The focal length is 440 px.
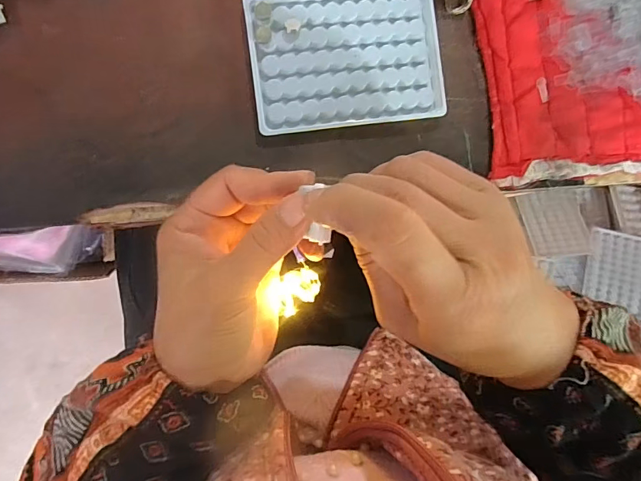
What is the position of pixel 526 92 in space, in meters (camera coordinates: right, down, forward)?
(0.146, -0.107, 0.312)

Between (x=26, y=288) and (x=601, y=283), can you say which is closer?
(x=601, y=283)

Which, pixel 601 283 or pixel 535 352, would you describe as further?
pixel 601 283

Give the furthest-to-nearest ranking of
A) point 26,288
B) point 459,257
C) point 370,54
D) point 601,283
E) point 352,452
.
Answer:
point 26,288 → point 601,283 → point 370,54 → point 352,452 → point 459,257

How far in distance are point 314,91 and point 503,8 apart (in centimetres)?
14.9

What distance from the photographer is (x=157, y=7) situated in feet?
0.89

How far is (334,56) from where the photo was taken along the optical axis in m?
0.29

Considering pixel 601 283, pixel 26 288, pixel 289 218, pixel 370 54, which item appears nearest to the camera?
pixel 289 218

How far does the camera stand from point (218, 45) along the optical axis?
0.28 metres

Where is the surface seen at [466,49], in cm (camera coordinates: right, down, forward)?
(10.4, -13.8, 30.9)

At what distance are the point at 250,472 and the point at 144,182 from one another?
7.16 inches

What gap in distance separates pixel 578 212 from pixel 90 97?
774 mm

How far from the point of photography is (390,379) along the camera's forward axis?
1.216ft

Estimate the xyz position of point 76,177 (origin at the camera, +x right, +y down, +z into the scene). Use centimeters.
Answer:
(-15.5, -4.0, 26.6)

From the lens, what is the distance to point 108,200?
0.899 ft

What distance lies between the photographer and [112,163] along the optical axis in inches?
10.68

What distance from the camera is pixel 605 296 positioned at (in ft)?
2.41

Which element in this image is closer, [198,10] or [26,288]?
[198,10]

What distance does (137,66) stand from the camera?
27.0cm

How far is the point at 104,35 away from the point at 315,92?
0.14m

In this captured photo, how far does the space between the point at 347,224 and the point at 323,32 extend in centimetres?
18.8

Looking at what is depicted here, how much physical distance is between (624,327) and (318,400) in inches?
8.40

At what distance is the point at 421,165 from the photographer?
0.18m
